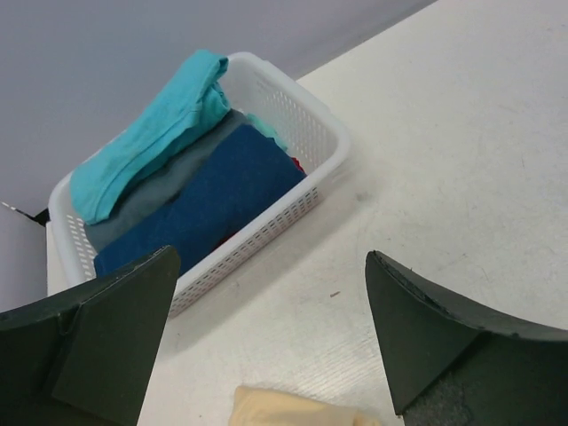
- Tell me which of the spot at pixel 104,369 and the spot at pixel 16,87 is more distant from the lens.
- The spot at pixel 16,87.
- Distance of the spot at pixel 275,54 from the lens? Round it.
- Around 57 centimeters.
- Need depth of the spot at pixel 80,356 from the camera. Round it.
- Around 8 centimeters.
